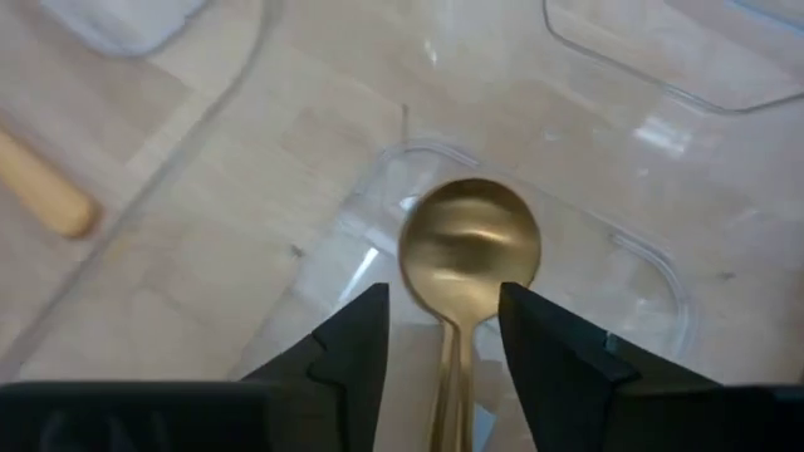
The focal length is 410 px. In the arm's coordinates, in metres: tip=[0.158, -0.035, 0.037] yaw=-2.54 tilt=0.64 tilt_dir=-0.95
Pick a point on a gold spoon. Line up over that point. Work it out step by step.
Gold spoon: at (470, 240)
Going straight down, the gripper lands at: (437, 306)
Gap right in the picture ≈ 0.012 m
Gap up in the picture ≈ 0.023 m
Picture right, in the arm's axes = (cos(yaw), sin(yaw)) = (cos(-2.54), sin(-2.54)) = (-0.824, -0.566)
Picture up, in the arm's axes = (-sin(yaw), cos(yaw)) = (0.566, -0.824)
Move = gap right * picture right + gap up * picture up = 0.012 * (-0.824, -0.566) + 0.023 * (0.566, -0.824) = (0.003, -0.026) m
Target = tip + move = (0.158, -0.035) + (0.003, -0.026) = (0.161, -0.061) m
Length of the move = sqrt(0.003^2 + (-0.026)^2) = 0.026 m
Lined up before the move (within 0.02 m)? 0.026 >= 0.02, so no
